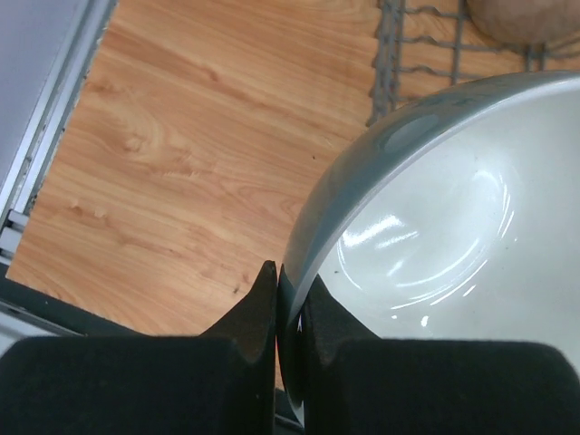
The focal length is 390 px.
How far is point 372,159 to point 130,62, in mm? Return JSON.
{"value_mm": 356}

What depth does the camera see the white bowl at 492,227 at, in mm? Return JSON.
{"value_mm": 179}

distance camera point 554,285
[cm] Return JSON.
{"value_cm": 17.1}

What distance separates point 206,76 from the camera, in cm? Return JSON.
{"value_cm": 37.9}

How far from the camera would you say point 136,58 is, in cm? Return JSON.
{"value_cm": 37.9}

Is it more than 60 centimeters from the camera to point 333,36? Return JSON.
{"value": false}

